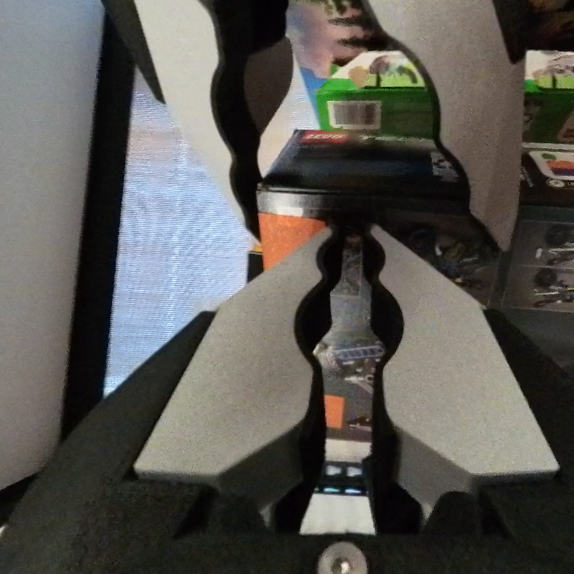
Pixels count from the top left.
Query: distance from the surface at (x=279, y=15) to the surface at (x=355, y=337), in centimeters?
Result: About 12 cm.
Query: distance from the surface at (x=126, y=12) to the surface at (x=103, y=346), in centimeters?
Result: About 65 cm.
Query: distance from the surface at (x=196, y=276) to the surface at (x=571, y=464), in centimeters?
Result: About 68 cm.
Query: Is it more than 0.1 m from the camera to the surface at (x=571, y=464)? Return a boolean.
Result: False
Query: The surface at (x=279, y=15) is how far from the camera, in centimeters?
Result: About 14 cm.
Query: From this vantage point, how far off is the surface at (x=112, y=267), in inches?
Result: About 28 in.
